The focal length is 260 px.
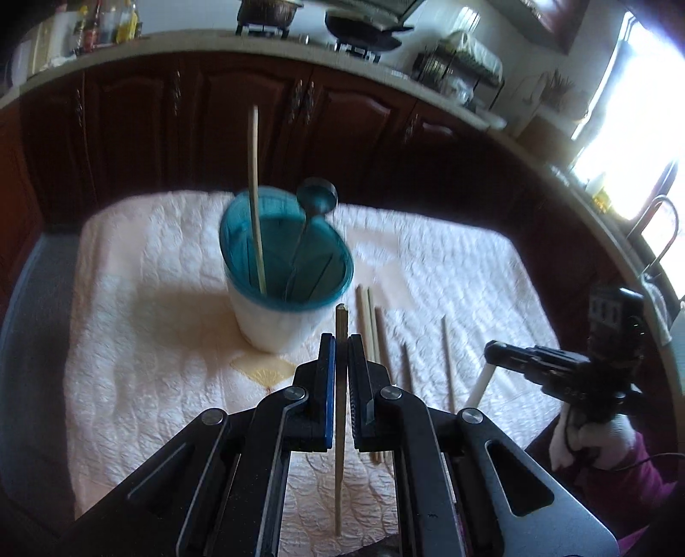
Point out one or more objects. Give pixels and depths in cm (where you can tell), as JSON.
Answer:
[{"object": "dark spoon", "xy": [317, 199], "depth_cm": 23.1}, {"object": "pale chopstick", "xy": [340, 385]}, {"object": "cup", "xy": [282, 291], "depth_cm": 25.6}]

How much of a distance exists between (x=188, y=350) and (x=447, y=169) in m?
1.211

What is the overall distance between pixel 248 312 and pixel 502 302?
511 millimetres

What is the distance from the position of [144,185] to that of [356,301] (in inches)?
37.03

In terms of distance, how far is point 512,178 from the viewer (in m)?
0.834

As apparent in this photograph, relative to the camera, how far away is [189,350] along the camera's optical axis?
0.246m

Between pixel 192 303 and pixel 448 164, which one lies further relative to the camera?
pixel 448 164

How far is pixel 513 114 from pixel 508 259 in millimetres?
1379

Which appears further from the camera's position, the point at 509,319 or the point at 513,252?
the point at 513,252

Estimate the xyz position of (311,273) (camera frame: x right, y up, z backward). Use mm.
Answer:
(-27, 7, -260)

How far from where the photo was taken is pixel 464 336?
39.4cm

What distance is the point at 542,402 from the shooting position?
352 millimetres

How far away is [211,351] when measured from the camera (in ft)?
0.836

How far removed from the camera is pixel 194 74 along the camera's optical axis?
524 mm

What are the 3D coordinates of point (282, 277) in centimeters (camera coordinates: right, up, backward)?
(-5.5, 0.3, -25.7)

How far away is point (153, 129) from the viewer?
60.9cm

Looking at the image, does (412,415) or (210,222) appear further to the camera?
(210,222)

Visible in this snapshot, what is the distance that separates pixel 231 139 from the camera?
75.4 cm
